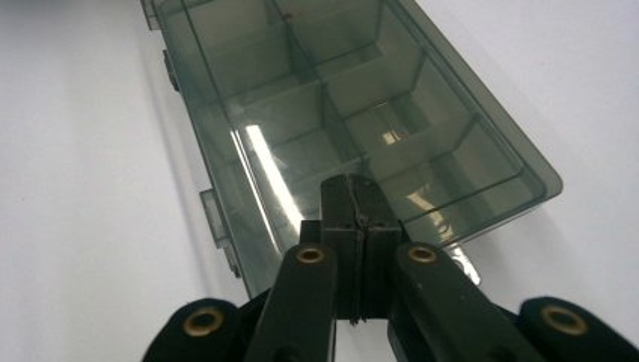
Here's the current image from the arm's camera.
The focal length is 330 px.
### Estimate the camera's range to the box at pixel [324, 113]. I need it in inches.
about 7.6 inches

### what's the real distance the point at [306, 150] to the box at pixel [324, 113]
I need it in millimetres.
about 24 millimetres

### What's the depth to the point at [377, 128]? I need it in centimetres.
about 20.2 centimetres

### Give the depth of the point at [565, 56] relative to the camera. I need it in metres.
about 0.223 metres

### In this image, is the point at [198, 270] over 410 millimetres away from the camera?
no

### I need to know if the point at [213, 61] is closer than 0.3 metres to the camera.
yes

